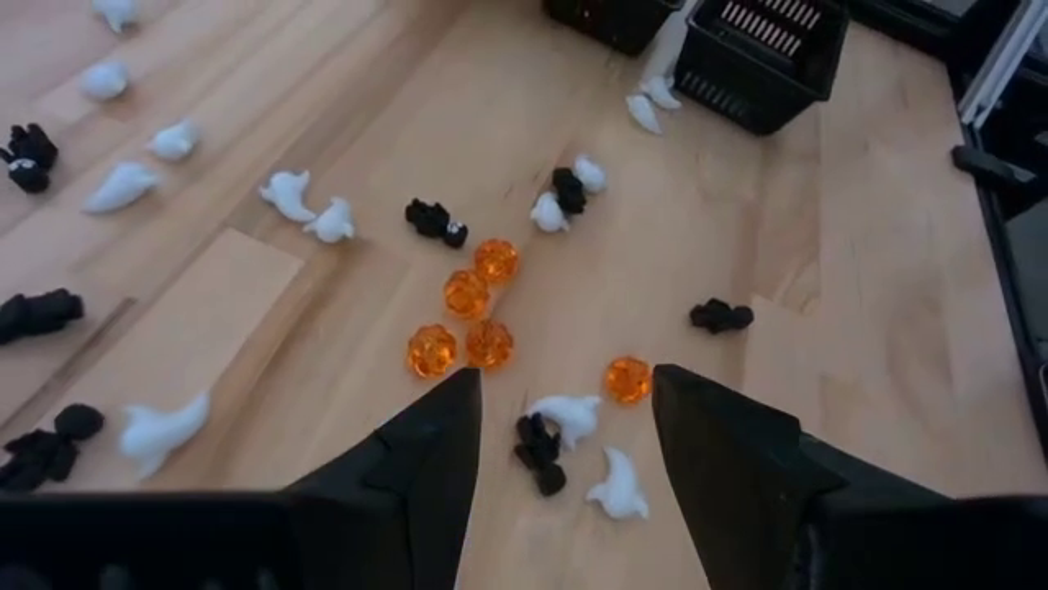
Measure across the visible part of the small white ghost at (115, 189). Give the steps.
Actual size ≈ 3.2 cm
Opposite edges: (87, 212), (145, 167)
Apparent size = √((145 - 87)² + (212 - 167)²) = 73 px
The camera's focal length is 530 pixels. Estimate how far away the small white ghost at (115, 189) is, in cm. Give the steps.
Depth = focal length × actual size / apparent size = 530 × 3.2 / 73 = 23.2 cm
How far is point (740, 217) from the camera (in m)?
0.353
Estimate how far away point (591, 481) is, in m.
0.237
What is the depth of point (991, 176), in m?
0.458
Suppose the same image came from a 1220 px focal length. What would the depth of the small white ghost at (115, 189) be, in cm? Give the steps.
Depth = focal length × actual size / apparent size = 1220 × 3.2 / 73 = 53.5 cm
